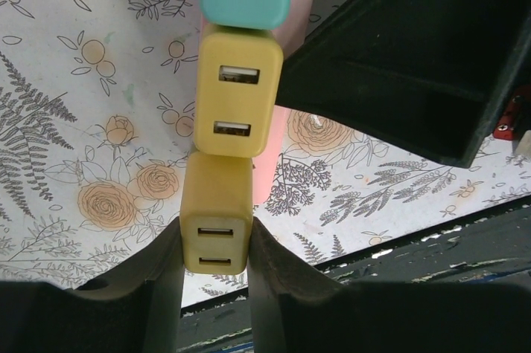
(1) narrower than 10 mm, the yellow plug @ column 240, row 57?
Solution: no
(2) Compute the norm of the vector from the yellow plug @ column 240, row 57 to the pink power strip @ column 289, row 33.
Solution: 47 mm
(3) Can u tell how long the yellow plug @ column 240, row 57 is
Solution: 40 mm
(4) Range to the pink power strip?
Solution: 130 mm
